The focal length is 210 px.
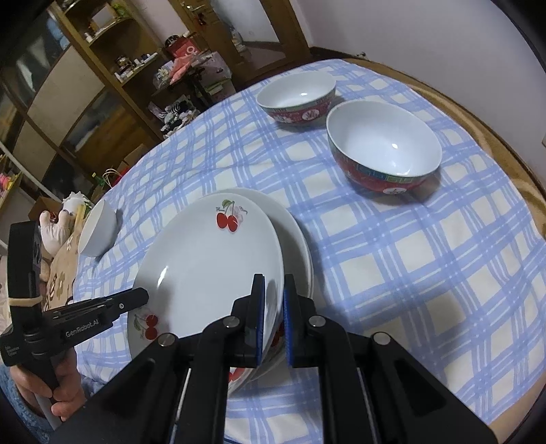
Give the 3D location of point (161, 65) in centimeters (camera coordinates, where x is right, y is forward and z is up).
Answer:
(-76.8, 98.5, 111.8)

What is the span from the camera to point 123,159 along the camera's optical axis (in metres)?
1.25

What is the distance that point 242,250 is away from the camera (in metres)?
0.17

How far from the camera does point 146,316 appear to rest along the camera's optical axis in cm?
17.5

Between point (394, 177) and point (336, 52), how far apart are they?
6.070 ft

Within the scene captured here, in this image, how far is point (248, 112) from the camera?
1.129 feet

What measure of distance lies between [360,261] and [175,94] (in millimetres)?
1694

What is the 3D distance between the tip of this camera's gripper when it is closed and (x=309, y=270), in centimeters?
2.4

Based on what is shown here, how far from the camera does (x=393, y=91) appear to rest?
252 millimetres

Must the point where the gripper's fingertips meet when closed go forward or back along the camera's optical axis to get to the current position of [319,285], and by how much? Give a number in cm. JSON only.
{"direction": "forward", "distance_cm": 2.9}

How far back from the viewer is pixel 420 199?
0.513 feet

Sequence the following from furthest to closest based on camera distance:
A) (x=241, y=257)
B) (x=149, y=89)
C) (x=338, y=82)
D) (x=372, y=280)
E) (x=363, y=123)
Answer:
(x=149, y=89)
(x=338, y=82)
(x=363, y=123)
(x=241, y=257)
(x=372, y=280)

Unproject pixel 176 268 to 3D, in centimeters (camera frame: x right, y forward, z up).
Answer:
(-10.2, 20.6, -4.5)

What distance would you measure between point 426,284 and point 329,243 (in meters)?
0.09

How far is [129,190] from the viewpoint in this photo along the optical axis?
39.9 centimetres

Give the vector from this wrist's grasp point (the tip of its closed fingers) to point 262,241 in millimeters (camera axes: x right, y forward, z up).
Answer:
(-8, 20, 26)

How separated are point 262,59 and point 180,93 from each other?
888 mm

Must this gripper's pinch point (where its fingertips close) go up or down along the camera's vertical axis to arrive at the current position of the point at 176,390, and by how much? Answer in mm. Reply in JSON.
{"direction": "down", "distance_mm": 20}

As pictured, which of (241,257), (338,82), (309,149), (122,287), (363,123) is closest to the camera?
(241,257)

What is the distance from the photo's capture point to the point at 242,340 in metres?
0.07

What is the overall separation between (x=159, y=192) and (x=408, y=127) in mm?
363

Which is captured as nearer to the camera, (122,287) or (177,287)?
(177,287)

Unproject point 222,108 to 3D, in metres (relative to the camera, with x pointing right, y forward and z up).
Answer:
(-0.107, 0.391, 0.253)

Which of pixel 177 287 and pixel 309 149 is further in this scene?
pixel 309 149

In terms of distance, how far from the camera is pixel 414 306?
11.9 cm

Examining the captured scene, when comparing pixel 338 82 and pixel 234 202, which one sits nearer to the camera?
pixel 234 202

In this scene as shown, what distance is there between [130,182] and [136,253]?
0.23 metres
